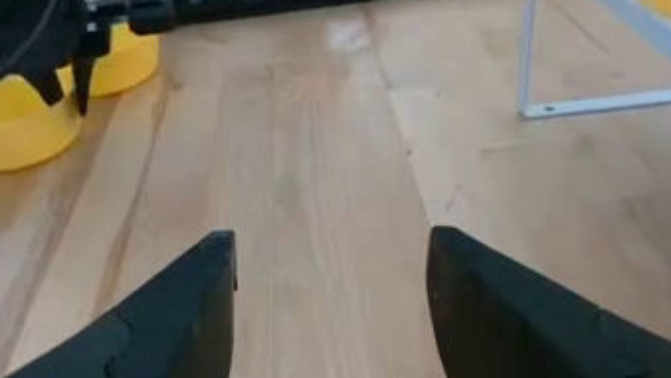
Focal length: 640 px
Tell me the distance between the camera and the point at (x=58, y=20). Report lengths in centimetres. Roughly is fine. 38
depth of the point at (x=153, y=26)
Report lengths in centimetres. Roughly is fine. 44
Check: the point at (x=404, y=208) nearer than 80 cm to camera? Yes
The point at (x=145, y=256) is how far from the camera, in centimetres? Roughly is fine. 39
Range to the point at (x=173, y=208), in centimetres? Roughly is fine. 43
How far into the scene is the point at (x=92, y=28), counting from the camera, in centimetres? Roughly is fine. 44
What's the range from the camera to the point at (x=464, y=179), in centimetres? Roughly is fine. 43
